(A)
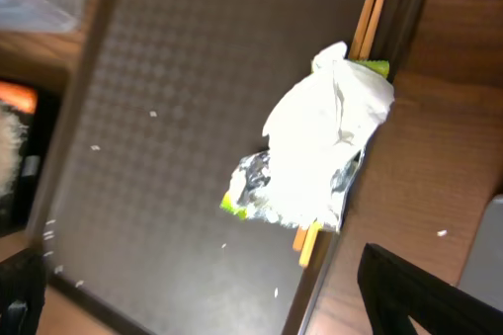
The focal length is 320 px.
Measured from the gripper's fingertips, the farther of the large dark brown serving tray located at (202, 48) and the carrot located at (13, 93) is the carrot.
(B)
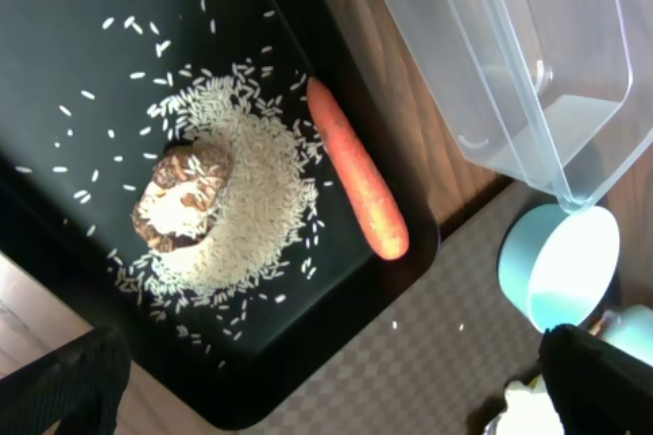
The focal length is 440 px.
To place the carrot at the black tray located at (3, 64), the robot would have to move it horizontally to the left in the image.
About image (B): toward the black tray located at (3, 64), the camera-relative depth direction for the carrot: closer
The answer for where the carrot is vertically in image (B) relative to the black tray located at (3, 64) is down.
